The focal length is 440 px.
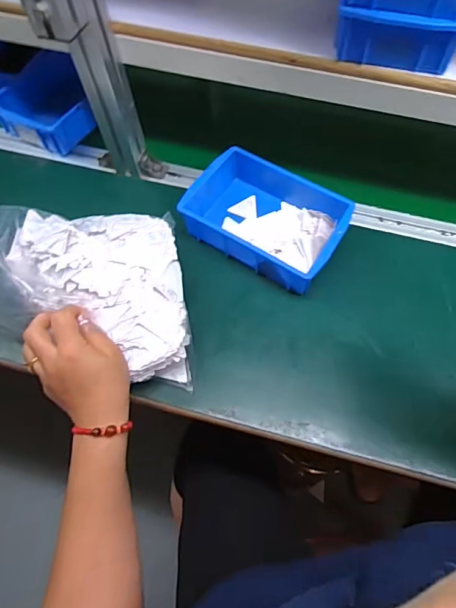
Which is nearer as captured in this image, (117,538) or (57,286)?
(117,538)

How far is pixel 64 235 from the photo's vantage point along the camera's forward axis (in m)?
0.523

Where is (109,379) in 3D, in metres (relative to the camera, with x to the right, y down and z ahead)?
(-0.113, 0.068, 0.464)

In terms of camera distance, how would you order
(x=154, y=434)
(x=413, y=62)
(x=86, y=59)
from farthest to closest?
(x=154, y=434) → (x=86, y=59) → (x=413, y=62)

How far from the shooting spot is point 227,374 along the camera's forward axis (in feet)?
1.749

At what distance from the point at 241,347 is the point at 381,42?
0.376m

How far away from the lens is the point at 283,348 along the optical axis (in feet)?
1.772

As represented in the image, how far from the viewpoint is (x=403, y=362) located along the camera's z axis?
53.3 cm

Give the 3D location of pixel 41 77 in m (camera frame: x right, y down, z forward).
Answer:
(-0.309, -0.378, 0.699)

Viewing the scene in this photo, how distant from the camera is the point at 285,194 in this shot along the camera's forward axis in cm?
61.6

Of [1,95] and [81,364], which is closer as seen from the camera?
[81,364]

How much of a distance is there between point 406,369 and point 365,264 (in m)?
0.145

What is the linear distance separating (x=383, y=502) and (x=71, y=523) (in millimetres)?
687

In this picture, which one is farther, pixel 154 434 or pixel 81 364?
pixel 154 434

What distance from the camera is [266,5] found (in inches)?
24.06

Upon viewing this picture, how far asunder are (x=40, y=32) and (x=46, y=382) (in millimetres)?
350

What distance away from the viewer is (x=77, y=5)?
41.2cm

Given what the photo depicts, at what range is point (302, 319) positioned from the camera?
0.557 metres

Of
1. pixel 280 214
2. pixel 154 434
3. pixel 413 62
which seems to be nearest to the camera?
pixel 413 62

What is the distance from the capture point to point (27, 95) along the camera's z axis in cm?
69.1

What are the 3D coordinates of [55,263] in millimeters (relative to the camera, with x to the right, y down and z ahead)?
(-191, -49, 510)

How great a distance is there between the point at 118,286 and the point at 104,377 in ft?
0.315

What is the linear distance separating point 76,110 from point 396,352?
0.574m
